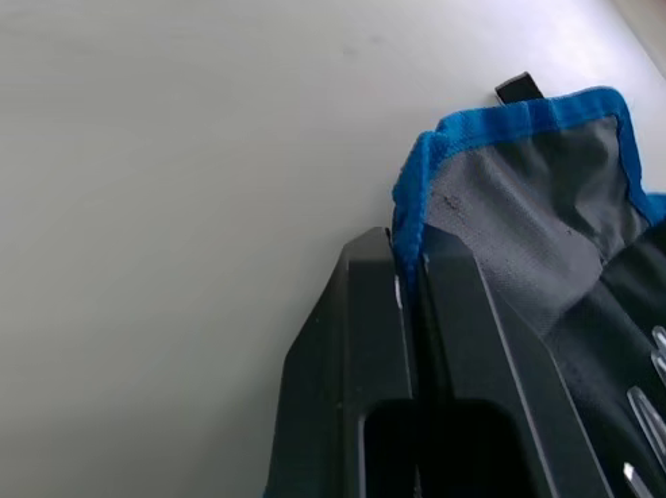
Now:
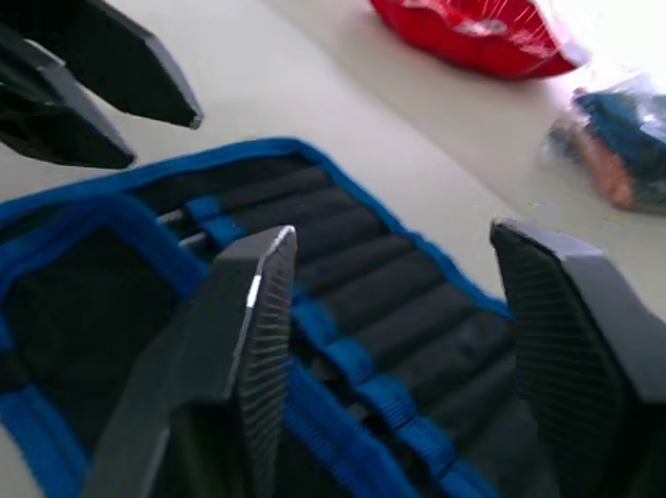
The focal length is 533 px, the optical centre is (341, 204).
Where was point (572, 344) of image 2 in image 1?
on the gripper
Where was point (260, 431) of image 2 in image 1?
on the gripper
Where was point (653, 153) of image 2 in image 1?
out of view
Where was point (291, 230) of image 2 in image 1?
on the gripper
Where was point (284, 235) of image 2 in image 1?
on the gripper
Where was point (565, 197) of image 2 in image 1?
out of view
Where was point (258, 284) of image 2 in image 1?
on the gripper
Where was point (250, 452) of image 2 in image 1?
on the gripper
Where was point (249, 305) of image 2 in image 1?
on the gripper
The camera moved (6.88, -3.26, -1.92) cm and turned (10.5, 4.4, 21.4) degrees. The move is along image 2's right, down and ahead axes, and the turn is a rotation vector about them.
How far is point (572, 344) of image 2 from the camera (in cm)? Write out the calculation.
Same point in image 1: it moves with the camera, so can't triangulate
Depth ~ 6.5 cm
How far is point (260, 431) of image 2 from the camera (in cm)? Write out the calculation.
Same point in image 1: it moves with the camera, so can't triangulate
Depth ~ 6.5 cm
